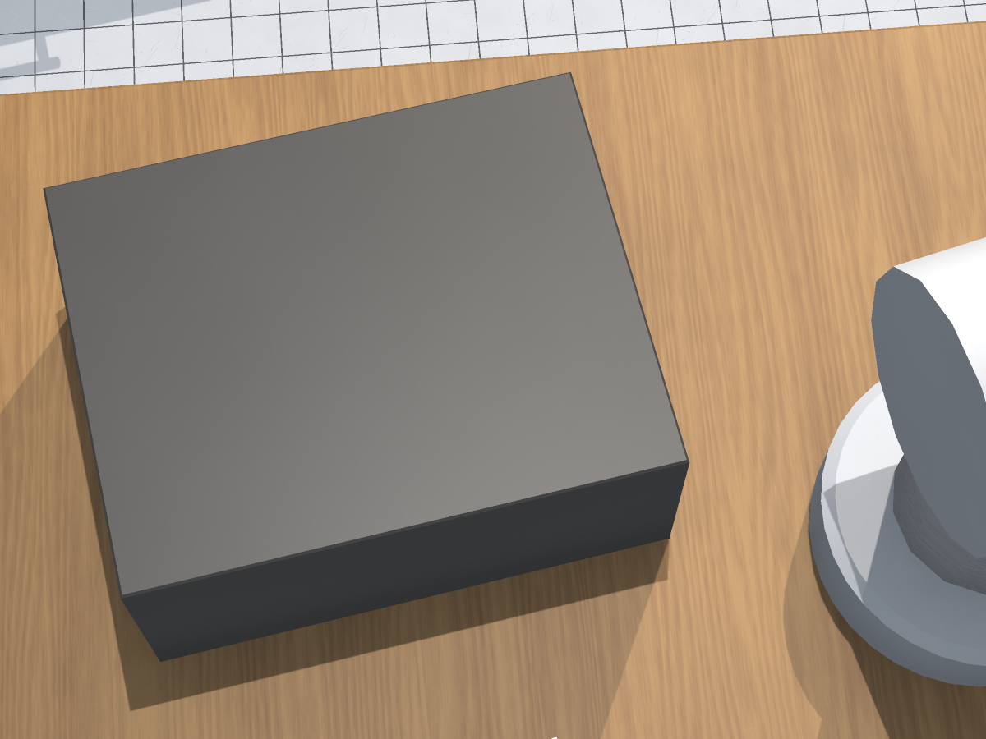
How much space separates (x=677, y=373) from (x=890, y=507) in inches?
3.74

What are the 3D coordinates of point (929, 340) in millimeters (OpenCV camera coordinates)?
(114, -8, 536)

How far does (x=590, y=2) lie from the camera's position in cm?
185.3

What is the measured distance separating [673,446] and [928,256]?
0.369 feet

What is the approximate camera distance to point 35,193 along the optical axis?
745 millimetres

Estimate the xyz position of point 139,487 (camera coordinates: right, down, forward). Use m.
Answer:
(-0.107, 0.036, 0.619)

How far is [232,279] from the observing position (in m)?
0.65

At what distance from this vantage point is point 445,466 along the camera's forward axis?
2.040 ft

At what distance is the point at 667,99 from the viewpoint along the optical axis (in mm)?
759

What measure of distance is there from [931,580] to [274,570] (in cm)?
20.9

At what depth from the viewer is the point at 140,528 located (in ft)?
2.02

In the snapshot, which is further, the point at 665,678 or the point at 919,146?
the point at 919,146

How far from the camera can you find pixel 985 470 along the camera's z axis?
1.721 feet

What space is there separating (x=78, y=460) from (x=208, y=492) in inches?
4.13

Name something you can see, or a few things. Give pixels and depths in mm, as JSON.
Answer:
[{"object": "box", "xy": [363, 366], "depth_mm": 634}]

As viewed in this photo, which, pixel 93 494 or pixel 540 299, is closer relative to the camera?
pixel 540 299

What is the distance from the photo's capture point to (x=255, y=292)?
0.64 metres

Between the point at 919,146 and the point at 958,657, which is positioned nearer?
the point at 958,657
